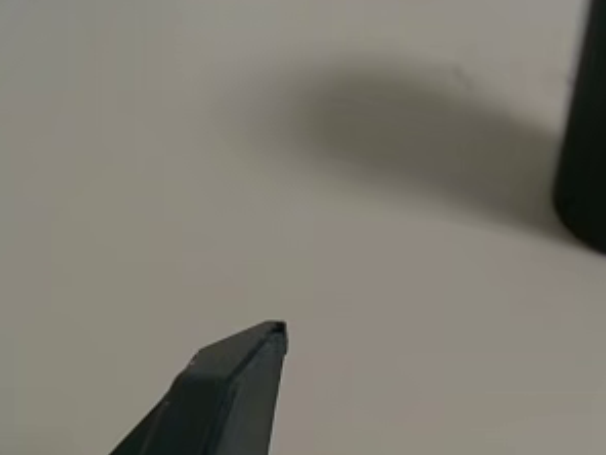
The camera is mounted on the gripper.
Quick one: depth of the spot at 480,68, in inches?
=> 14.6
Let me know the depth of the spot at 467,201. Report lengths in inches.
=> 11.9
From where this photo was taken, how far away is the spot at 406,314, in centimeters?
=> 26.4
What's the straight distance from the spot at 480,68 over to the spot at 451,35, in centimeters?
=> 3.1
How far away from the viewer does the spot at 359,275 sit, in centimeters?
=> 27.8
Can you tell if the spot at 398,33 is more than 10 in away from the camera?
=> yes
